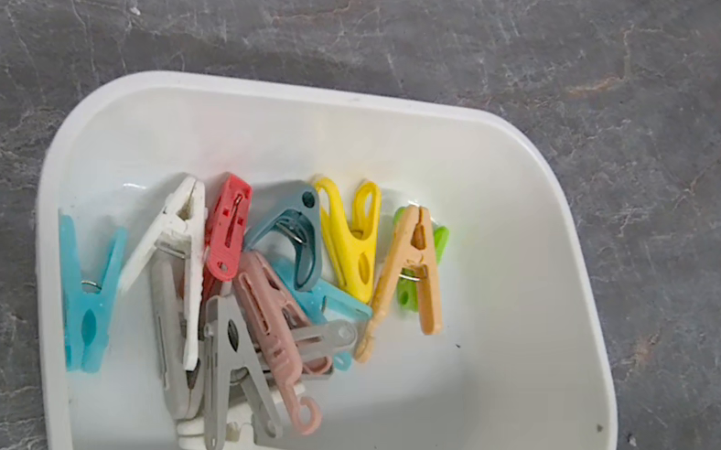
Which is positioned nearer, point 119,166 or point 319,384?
point 119,166

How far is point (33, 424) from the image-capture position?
0.651 ft

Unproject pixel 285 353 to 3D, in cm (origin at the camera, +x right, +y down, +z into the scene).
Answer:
(-3.0, 4.7, 24.2)

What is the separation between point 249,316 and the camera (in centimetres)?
24.5

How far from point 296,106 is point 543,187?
13.1 centimetres

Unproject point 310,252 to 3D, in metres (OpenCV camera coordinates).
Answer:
(-0.023, 0.011, 0.268)

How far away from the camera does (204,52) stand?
0.967 ft

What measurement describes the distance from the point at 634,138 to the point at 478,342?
0.818 feet

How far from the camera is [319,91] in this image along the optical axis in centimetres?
24.3

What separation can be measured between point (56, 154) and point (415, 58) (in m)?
0.263

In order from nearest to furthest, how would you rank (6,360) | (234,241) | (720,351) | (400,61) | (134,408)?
(6,360)
(134,408)
(234,241)
(400,61)
(720,351)

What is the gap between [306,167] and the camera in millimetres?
292

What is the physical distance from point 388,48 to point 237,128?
0.536ft

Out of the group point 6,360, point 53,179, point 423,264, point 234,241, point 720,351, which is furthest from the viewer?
point 720,351

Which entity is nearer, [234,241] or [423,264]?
[234,241]

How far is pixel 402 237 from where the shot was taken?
0.312 meters

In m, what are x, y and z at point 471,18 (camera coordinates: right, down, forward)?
(0.064, -0.123, 0.440)

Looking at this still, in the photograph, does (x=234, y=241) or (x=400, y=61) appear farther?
(x=400, y=61)

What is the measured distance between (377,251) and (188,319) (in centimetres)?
12.3

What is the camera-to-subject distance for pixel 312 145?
0.898 feet

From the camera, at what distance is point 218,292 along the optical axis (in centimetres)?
24.5

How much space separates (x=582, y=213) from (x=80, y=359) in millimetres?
346

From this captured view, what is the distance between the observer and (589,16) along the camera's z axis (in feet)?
1.754
